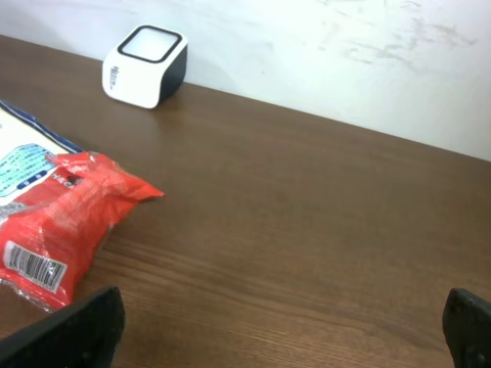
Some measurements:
left or right of the gripper, the white bag at x=0, y=163? Format: JSON

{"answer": "left"}

Compute the depth of the red packet at x=50, y=230 in camera coordinates. Answer in inches. Format: JSON

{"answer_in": 9.0}

Which way is the red packet at x=50, y=230 from the gripper, left or right? Format: JSON

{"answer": "left"}

